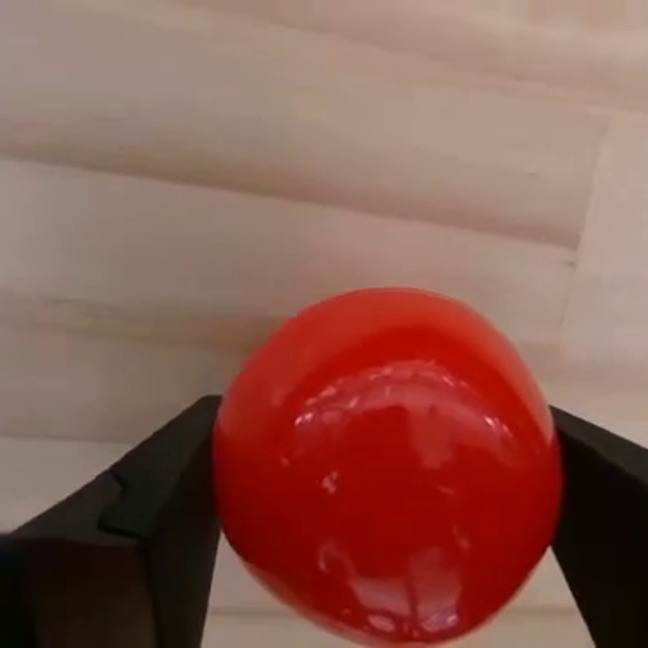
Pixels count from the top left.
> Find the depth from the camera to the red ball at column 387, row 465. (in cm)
Around 7.8cm.
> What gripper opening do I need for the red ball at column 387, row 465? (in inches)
Something like 2.0in.
